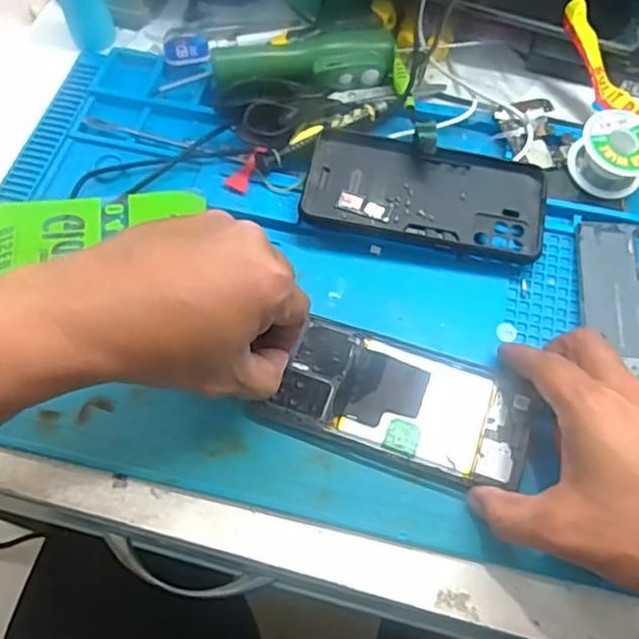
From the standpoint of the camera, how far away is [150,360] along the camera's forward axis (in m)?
0.283

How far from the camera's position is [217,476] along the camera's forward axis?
0.361 metres

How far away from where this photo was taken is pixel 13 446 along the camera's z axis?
1.177ft

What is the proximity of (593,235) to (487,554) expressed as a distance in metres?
0.227

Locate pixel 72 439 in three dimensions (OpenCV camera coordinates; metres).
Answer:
(-0.143, 0.070, 0.370)

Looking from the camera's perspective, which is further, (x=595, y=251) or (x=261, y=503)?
(x=595, y=251)

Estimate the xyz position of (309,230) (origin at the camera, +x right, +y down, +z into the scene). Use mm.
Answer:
(-7, -61, 433)

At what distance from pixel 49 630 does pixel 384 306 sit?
37.5cm

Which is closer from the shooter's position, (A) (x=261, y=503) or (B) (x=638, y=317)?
(A) (x=261, y=503)

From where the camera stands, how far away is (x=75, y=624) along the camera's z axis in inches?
19.72

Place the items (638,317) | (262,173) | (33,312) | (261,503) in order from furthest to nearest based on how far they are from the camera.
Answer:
(262,173), (638,317), (261,503), (33,312)

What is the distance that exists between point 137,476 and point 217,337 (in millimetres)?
122

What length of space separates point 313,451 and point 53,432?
152 mm

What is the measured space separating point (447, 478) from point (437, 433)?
0.026 metres

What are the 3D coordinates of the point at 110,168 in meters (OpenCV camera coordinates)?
(-0.150, -0.108, 0.456)

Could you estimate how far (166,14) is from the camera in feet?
1.765

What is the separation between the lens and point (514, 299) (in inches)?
16.16

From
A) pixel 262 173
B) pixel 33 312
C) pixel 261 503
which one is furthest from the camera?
pixel 262 173

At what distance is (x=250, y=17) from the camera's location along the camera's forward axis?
54.8 cm

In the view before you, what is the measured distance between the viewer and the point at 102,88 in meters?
0.493

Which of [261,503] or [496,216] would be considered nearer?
[261,503]

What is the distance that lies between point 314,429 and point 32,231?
231mm

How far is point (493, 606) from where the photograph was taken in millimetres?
325
